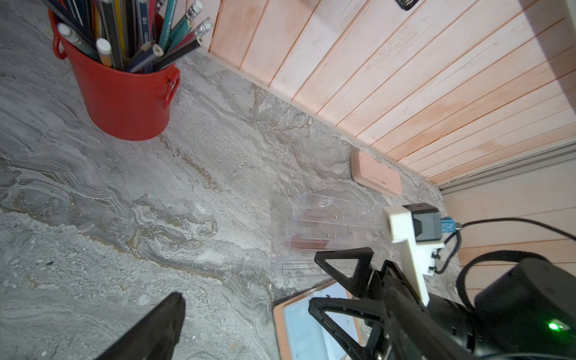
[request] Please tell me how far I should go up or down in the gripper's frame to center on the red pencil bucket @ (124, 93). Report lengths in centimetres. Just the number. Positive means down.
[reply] -7.4
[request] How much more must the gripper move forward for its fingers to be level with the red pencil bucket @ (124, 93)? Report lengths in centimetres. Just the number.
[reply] 14.8
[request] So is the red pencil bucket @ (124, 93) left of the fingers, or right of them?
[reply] left
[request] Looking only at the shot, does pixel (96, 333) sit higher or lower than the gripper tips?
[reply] lower
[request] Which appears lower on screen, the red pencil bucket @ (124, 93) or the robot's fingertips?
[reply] the robot's fingertips
